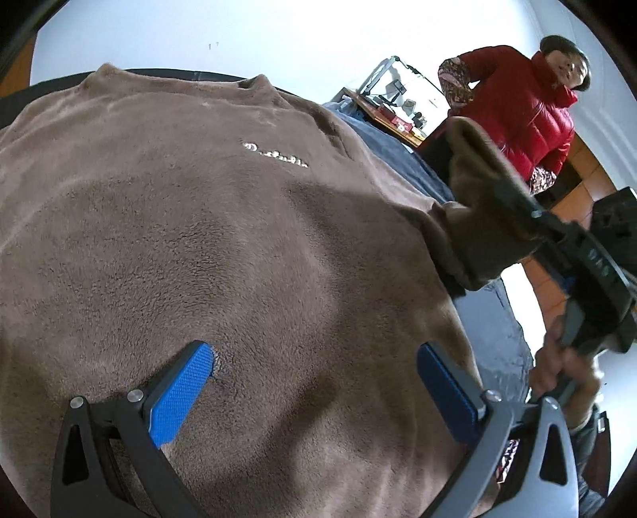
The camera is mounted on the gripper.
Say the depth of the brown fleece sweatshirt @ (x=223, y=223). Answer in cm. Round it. 15 cm
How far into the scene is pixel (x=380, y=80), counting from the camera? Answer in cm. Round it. 130 cm
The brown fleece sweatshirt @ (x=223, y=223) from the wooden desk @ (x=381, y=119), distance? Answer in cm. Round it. 151 cm
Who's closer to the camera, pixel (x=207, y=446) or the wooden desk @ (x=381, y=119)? pixel (x=207, y=446)
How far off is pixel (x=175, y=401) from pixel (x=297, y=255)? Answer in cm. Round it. 12 cm
